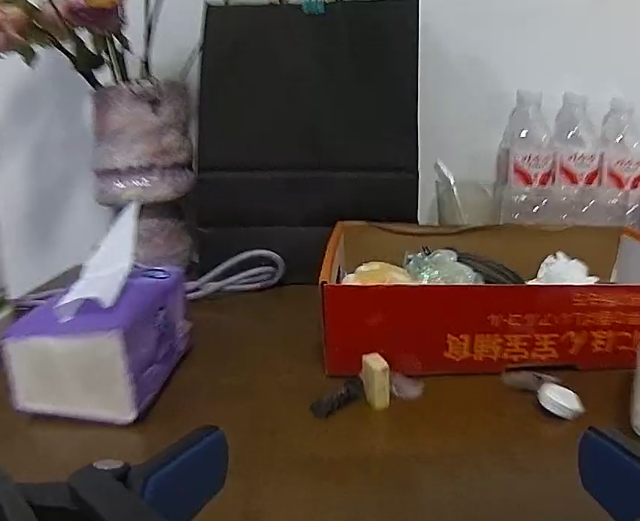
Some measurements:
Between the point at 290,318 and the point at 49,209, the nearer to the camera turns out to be the point at 290,318.
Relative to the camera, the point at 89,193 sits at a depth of 784 mm.
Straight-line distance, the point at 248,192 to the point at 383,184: 152 mm.
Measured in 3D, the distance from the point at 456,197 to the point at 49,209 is 604 mm.
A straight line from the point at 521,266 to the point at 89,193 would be 608 mm long.
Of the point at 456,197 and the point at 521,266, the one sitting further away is the point at 456,197.
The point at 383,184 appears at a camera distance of 609 mm.
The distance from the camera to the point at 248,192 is 629 mm.
